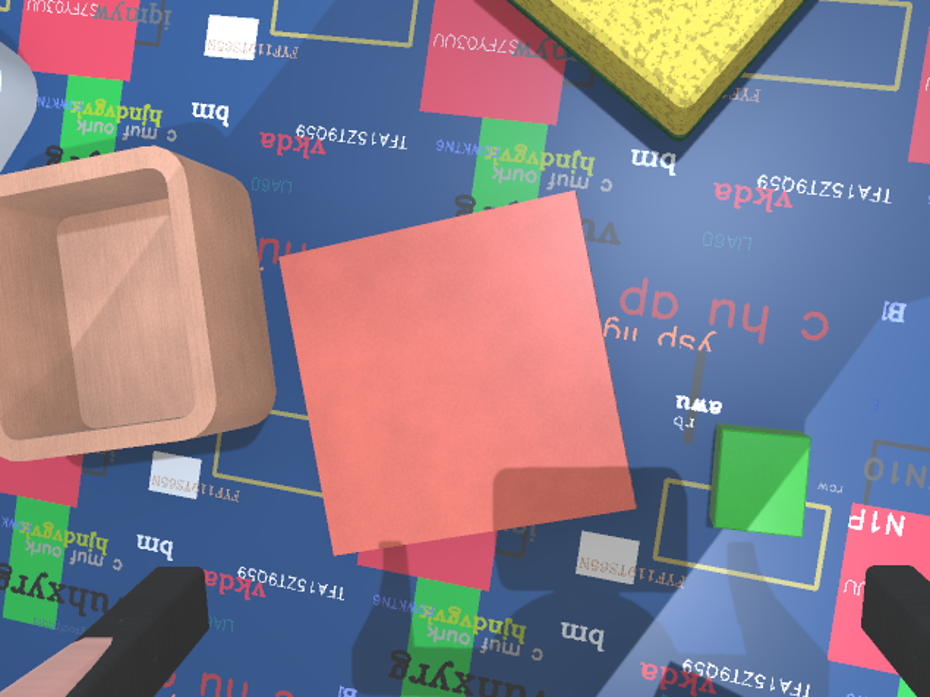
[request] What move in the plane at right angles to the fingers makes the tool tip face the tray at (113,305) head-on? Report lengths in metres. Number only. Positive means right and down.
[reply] -0.152, -0.028
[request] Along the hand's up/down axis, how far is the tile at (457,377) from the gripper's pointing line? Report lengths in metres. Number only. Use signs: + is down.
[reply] -0.007
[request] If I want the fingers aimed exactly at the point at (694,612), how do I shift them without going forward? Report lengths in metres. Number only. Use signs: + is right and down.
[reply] 0.051, 0.066
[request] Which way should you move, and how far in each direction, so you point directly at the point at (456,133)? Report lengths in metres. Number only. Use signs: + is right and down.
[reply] -0.027, -0.087
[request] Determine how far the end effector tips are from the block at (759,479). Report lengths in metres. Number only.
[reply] 0.116
